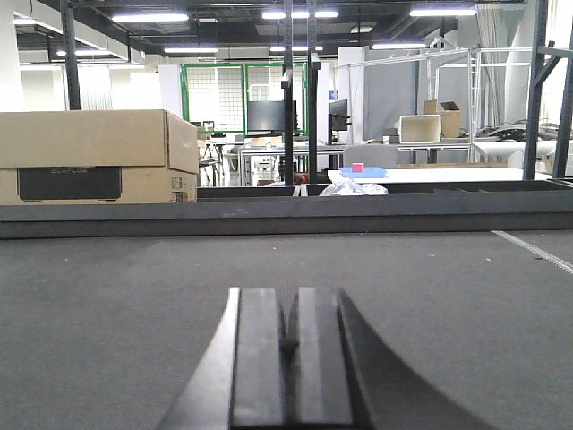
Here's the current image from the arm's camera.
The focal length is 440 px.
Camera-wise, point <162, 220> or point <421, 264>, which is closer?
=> Point <421, 264>
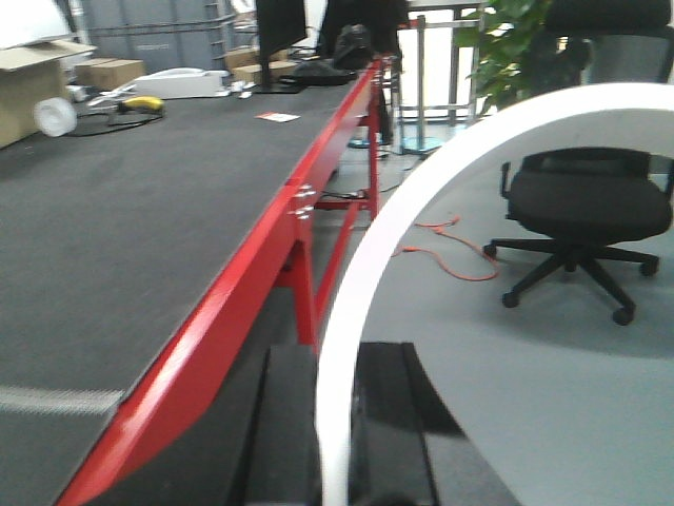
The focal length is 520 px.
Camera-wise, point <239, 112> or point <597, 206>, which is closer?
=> Point <239, 112>
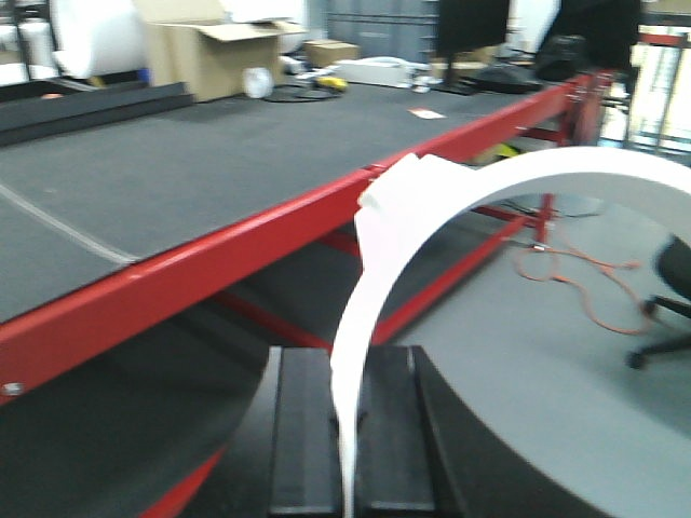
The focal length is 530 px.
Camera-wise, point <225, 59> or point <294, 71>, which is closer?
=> Point <225, 59>
